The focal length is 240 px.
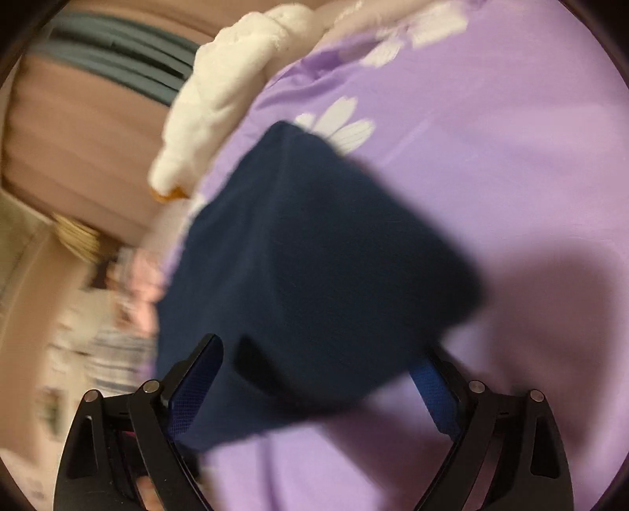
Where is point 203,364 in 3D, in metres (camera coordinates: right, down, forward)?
(-0.047, 0.040, 0.090)

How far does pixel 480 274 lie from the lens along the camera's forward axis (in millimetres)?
84

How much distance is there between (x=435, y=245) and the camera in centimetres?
10.1

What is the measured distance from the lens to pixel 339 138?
21.9cm

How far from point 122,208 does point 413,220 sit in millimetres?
1690

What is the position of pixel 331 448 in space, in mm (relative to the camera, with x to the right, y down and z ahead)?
(10, 99, 107)

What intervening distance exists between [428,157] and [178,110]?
544 mm

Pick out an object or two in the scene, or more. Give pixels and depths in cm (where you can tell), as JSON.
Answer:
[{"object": "purple floral bedspread", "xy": [491, 129], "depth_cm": 9.2}, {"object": "navy garment", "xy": [311, 267]}]

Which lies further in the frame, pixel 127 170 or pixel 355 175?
pixel 127 170

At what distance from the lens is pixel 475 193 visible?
9.5 centimetres

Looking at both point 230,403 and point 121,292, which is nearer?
point 230,403

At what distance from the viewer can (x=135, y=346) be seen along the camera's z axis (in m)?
0.821

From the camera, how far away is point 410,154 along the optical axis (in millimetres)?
138

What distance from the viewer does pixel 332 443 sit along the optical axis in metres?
0.108

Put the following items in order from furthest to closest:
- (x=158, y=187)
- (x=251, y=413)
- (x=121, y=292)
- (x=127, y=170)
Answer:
1. (x=127, y=170)
2. (x=121, y=292)
3. (x=158, y=187)
4. (x=251, y=413)

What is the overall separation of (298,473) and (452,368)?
118 mm

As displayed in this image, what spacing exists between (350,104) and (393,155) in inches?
5.53

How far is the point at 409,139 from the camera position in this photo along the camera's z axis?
0.143 meters
